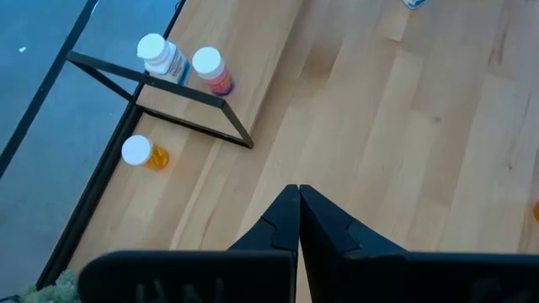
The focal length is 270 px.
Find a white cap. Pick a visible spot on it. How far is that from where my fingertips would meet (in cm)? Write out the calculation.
Where the fingertips would meet: pixel (296, 201), depth ≈ 11.0 cm
White cap: pixel (137, 146), depth ≈ 40.1 cm
Ahead = object depth - fingertip depth = 40.1 - 11.0 = 29.1 cm
Right of the fingertips ≈ -20.8 cm
Down from the fingertips ≈ -3.1 cm
Distance = √(ahead² + right² + down²) = √(29.1² + (-20.8)² + (-3.1)²) = 35.9 cm
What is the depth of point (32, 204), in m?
1.297
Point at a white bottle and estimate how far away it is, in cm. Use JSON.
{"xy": [160, 53], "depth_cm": 35.6}
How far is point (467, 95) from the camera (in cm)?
43.6
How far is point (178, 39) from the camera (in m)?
0.457
